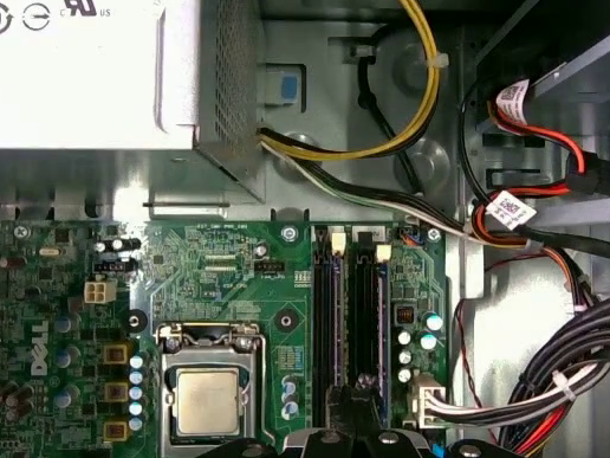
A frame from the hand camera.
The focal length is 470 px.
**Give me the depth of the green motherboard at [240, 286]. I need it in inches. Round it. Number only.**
9

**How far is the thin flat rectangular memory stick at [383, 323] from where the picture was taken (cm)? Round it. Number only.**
21

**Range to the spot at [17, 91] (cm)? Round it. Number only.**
9

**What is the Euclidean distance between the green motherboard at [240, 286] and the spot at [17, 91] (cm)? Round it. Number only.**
15

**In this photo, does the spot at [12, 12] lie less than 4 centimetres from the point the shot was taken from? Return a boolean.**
False

